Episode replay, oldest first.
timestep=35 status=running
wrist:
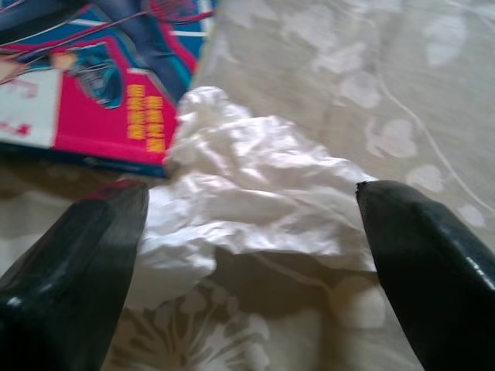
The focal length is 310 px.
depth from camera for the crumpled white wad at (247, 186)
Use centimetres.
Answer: 11.0
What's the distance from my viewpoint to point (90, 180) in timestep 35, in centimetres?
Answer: 13.9
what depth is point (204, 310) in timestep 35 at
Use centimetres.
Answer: 12.5
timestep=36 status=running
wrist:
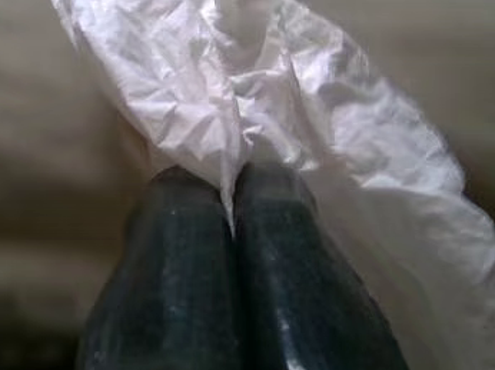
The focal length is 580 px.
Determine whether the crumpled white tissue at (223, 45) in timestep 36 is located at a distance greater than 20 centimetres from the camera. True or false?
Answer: false
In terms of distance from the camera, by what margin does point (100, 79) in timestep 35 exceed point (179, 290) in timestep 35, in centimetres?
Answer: 2.4
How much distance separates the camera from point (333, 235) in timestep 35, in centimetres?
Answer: 10.9
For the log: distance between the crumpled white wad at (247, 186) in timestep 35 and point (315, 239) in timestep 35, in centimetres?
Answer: 3.0
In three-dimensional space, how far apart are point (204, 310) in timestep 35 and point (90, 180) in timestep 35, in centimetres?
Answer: 7.6
